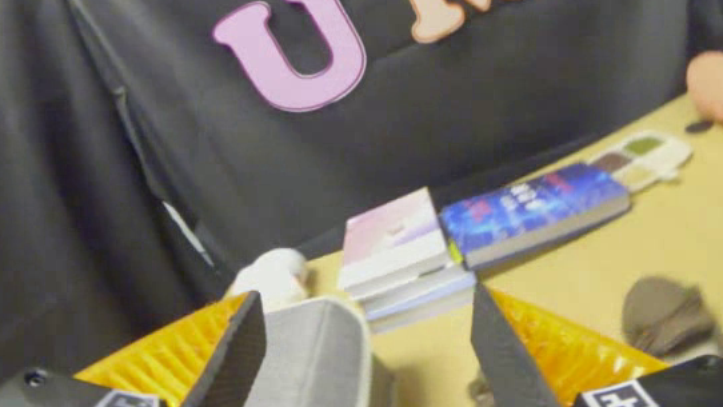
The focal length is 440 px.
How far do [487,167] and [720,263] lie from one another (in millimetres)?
614

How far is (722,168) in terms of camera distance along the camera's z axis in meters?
0.508

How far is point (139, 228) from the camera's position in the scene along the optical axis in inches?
37.33

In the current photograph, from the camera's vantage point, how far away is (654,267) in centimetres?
43.5

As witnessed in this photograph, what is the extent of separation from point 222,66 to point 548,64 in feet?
2.328

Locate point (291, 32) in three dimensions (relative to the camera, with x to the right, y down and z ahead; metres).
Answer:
(-0.149, -0.398, 0.829)

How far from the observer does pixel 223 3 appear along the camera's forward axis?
2.643ft

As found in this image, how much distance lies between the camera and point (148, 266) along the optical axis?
0.956 m

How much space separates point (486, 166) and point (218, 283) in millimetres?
766

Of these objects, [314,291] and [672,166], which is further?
[314,291]

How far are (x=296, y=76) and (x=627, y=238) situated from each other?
714 mm

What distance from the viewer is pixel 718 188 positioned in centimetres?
47.7

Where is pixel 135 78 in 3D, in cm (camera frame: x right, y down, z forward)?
(-53.6, -31.3, 88.9)

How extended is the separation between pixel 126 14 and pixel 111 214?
1.757 ft

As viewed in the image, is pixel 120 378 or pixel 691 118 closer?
pixel 120 378

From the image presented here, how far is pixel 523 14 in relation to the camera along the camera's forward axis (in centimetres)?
77.3

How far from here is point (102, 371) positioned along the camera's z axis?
0.092m

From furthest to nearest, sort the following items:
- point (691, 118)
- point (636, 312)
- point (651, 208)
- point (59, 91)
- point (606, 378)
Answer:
point (59, 91), point (691, 118), point (651, 208), point (636, 312), point (606, 378)

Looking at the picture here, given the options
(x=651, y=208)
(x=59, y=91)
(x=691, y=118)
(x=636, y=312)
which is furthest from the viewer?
(x=59, y=91)

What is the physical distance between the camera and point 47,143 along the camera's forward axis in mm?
763

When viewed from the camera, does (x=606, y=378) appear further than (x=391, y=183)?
No

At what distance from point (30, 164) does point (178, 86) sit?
39.9cm

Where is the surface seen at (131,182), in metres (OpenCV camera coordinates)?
(-0.547, -0.037, 0.944)
